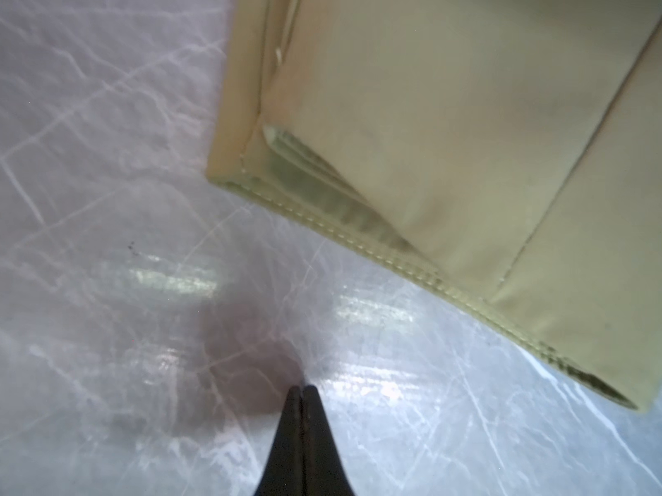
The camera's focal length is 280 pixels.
For the spot at (49, 279) versus the spot at (604, 256), closer to the camera is the spot at (49, 279).
From the viewpoint of this photo, the spot at (612, 101) is nine centimetres away.
The image puts the spot at (79, 270) at a depth of eight centimetres.
Relative to the camera, the spot at (46, 94) sits at a depth of seven centimetres.
In this image, the depth of the spot at (307, 439) is roughly seven centimetres.
The depth of the spot at (19, 315) is seven centimetres.
